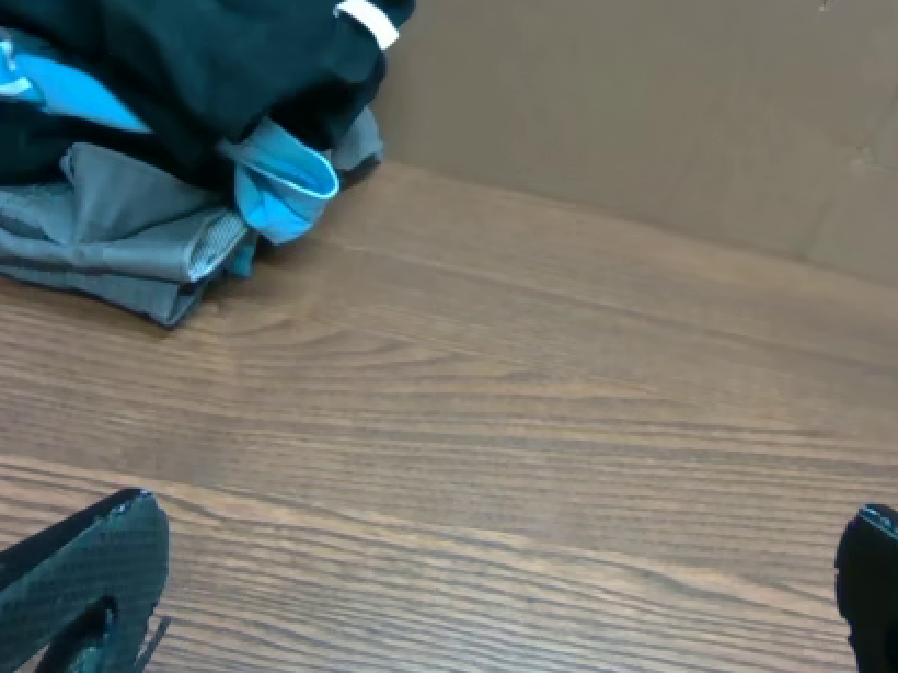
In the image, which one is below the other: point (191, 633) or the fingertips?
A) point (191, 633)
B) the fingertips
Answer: A)
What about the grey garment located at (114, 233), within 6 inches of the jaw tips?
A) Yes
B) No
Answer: B)
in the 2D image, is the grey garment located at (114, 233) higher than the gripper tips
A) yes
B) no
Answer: A)
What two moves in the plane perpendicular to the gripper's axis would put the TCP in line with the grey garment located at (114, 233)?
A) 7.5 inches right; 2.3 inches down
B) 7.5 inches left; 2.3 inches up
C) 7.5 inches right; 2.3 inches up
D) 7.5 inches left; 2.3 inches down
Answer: D)
